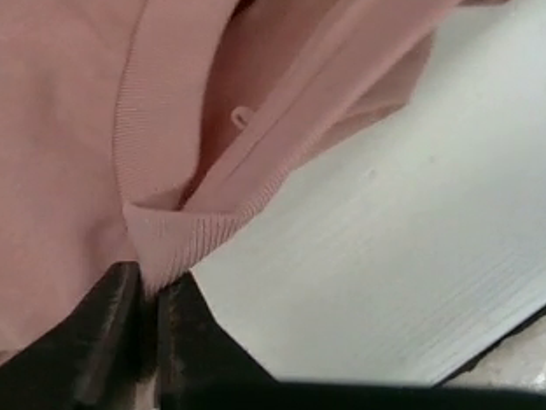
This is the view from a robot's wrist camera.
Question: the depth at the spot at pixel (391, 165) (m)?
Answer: 0.280

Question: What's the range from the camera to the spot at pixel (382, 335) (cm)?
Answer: 28.4

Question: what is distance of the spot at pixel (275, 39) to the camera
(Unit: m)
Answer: 0.202

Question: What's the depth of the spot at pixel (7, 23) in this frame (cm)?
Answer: 18.3

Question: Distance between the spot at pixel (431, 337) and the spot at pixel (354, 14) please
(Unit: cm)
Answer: 15.0

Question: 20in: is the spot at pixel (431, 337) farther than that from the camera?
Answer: no

